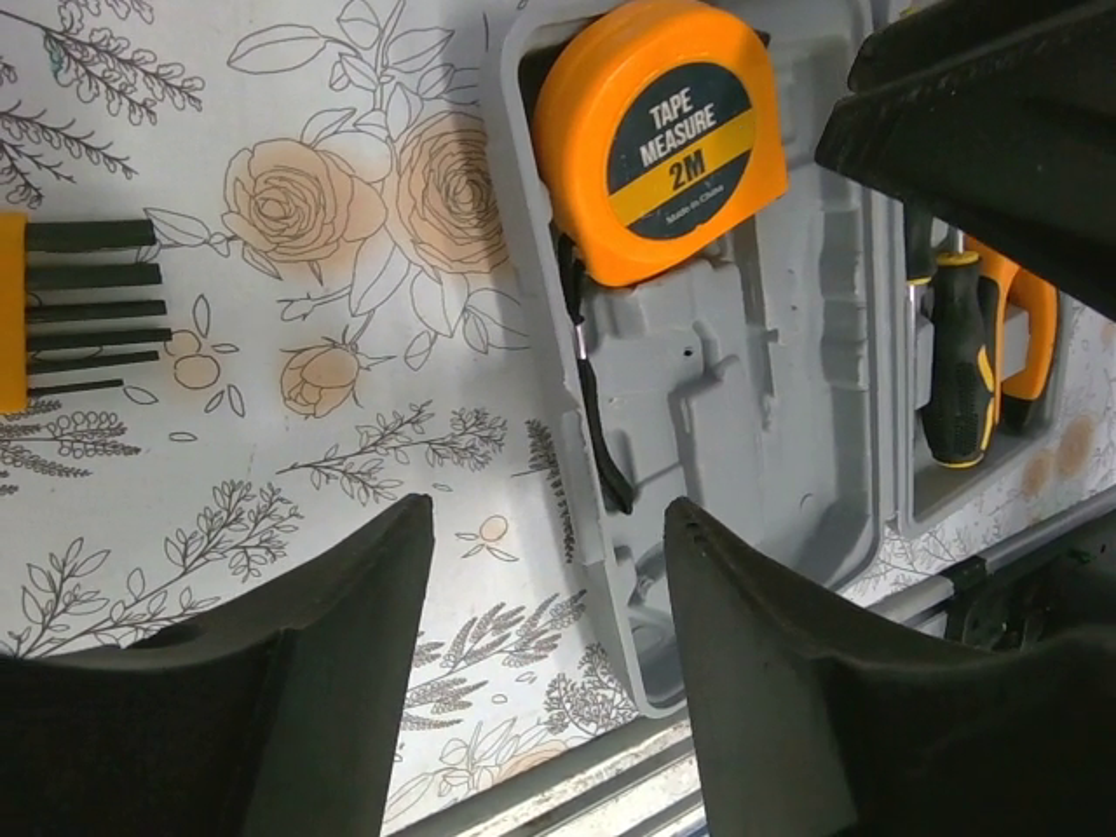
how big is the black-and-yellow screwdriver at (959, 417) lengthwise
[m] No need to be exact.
0.09
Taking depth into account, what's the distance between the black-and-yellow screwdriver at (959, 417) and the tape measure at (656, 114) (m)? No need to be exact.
0.18
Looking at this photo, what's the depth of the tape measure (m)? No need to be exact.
0.15
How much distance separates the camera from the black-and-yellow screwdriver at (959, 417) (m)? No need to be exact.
0.26
